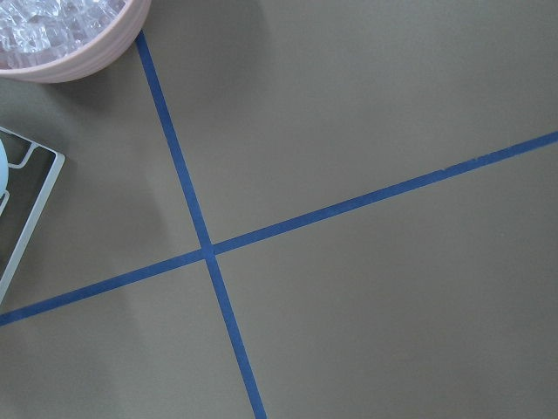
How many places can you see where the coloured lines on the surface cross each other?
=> The lines cross in just one place.
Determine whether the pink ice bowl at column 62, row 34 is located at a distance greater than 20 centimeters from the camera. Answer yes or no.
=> Yes.
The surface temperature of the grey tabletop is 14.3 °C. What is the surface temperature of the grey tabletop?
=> 14.3 °C
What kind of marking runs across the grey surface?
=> Straight blue lines run across it, forming a large cross.
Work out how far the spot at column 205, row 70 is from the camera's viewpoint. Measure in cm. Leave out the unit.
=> 38.0
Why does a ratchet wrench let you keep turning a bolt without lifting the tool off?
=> Its ratchet mechanism grips in one direction and slips freely in the other, so you can swing the handle back and forth.
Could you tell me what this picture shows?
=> It shows a grey surface marked with crossing blue lines, with part of a pale pink container of clear, shiny pieces at the top left and part of a dark, light-edged object at the left edge.
